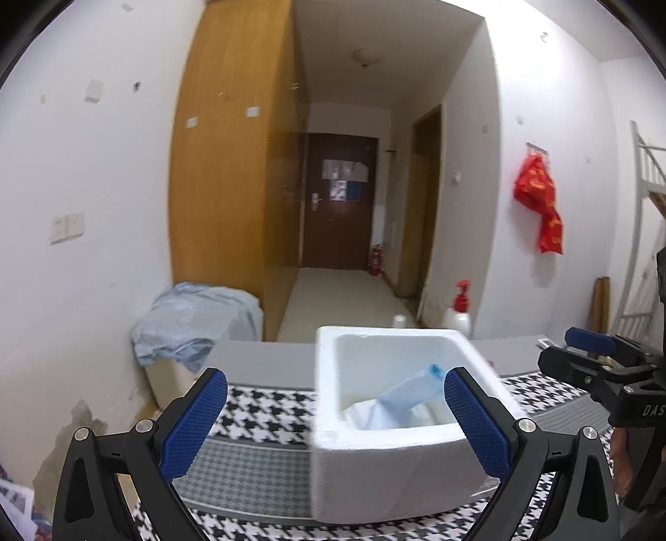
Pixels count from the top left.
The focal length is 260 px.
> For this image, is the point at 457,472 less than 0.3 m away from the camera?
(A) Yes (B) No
(A)
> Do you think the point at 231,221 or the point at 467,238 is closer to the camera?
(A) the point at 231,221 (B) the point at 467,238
(A)
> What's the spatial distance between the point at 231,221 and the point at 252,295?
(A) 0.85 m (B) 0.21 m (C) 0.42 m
(C)
